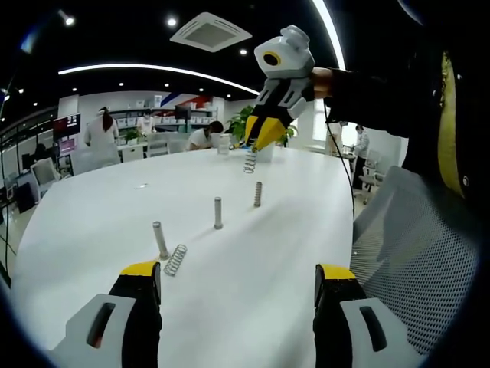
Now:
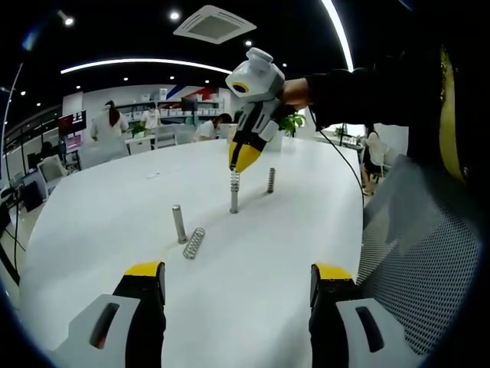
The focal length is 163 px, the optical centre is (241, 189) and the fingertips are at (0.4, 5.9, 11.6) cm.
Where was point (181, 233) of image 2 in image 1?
[163, 249]
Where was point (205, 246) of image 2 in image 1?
[188, 263]
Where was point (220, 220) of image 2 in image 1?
[204, 236]
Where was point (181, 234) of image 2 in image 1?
[162, 251]
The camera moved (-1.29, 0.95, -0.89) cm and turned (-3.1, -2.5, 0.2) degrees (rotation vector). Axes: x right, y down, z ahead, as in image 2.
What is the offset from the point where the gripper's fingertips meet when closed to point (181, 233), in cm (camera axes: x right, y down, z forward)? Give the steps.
In image 1: (163, 249)
Lens distortion: too large to triangulate
Estimated depth ≈ 21.1 cm
Right of the camera ≈ -8.4 cm
Down from the camera ≈ 6.1 cm
From the fingertips = (right, down, depth) - fingertips = (-8.4, 6.1, 21.1) - (0.4, 5.9, 11.6) = (-8.8, 0.2, 9.5) cm
Is that point where the fingertips would close? no
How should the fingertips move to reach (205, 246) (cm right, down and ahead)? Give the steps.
In image 1: (188, 263)
Lens distortion: too large to triangulate
Estimated depth ≈ 21.2 cm
Right of the camera ≈ -5.0 cm
Down from the camera ≈ 7.9 cm
From the fingertips = (right, down, depth) - fingertips = (-5.0, 7.9, 21.2) - (0.4, 5.9, 11.6) = (-5.4, 2.0, 9.6) cm
Is that point where the fingertips would close? no
